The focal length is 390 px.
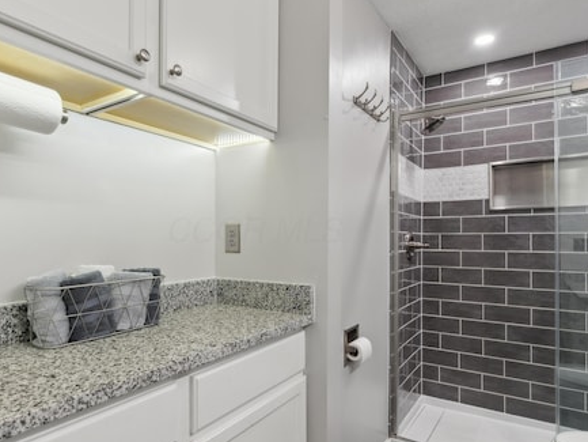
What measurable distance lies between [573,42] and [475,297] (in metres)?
1.67

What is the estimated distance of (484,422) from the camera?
256 centimetres

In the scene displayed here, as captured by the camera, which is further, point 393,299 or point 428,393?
point 428,393

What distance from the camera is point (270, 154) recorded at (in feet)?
4.75

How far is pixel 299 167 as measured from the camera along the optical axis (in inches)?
54.8

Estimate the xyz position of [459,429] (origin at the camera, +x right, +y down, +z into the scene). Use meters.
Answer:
(1.00, 1.27, 2.45)

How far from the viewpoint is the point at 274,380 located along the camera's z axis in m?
1.16

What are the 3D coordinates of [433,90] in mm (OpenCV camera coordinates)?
(992, -940, 2928)

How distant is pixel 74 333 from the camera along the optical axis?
2.98ft

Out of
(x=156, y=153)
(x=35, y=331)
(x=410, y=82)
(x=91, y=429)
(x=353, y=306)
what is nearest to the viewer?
(x=91, y=429)

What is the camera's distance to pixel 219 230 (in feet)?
5.15

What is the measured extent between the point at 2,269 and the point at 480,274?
8.75 feet

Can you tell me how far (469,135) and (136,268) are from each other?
240cm

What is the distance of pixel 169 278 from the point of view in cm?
138

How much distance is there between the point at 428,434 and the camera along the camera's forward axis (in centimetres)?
235

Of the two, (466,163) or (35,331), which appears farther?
(466,163)

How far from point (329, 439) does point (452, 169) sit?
2.06m

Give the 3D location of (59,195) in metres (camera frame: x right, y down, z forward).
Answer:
(-0.68, -0.07, 1.04)

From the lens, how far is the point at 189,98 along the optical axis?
1082mm

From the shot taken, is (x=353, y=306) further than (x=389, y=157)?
No

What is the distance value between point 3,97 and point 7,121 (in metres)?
0.06

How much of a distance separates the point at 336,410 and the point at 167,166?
1070 millimetres

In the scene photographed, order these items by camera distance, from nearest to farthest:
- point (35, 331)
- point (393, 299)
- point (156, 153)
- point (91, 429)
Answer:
point (91, 429)
point (35, 331)
point (156, 153)
point (393, 299)
